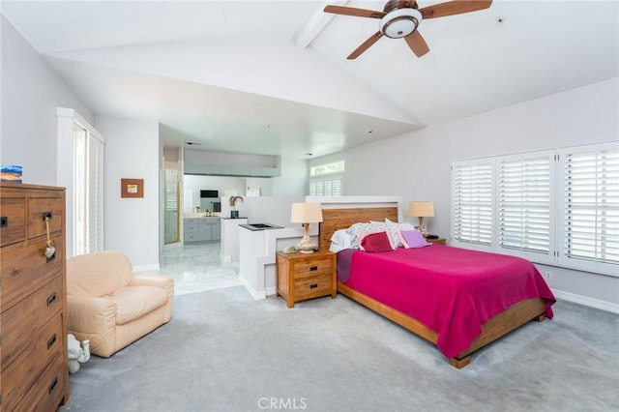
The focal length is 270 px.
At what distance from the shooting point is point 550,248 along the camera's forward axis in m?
3.64

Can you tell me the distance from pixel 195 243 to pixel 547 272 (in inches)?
311

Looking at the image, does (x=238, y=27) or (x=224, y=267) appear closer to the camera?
(x=238, y=27)

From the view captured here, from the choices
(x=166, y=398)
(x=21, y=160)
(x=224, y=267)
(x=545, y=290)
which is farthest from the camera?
(x=224, y=267)

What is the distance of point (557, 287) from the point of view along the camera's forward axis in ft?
11.9

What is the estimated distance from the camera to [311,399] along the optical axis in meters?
1.81

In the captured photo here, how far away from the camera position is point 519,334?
2.71 m

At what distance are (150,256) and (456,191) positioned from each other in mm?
5677

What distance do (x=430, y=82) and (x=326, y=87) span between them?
5.10 ft

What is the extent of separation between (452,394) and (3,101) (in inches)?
156

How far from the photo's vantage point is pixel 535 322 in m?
2.95

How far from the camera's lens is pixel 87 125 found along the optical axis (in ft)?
11.8

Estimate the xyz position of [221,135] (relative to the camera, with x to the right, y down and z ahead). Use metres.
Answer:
(-1.97, -1.56, 5.98)

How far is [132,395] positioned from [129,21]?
314 cm

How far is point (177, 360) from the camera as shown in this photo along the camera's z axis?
2.23 meters

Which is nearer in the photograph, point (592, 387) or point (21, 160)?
point (592, 387)

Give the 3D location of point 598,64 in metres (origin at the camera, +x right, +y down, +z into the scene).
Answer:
(3.25, -1.60, 3.02)

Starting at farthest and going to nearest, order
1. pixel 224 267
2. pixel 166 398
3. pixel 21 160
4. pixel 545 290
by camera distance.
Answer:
pixel 224 267, pixel 545 290, pixel 21 160, pixel 166 398

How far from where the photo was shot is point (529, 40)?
2975 mm

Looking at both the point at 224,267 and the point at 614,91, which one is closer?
the point at 614,91

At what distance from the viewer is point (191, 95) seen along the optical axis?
3.65m

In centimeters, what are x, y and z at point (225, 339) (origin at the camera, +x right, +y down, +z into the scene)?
(-80, 128, 256)

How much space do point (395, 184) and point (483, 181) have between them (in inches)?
75.2
